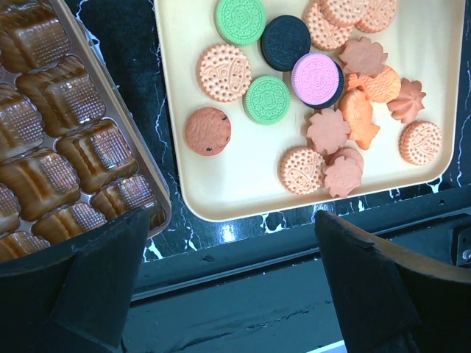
1. which way does the cookie near [317, 77] need to move to get to the gold moulded tray near [82, 155]? left or right? Format: JSON
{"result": "left"}
2. Would the cookie near [317, 77] be narrow enough for fingers opened to 9 centimetres? Format: JSON
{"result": true}
3. Find the cream tray near [243, 173] in the image. Is the cookie near [317, 77] to the right or left of it? Format: JSON
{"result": "right"}
4. Tell me whether the cookie near [317, 77] needs to go down or up in the image to reach the gold moulded tray near [82, 155]. Format: JSON
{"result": "down"}
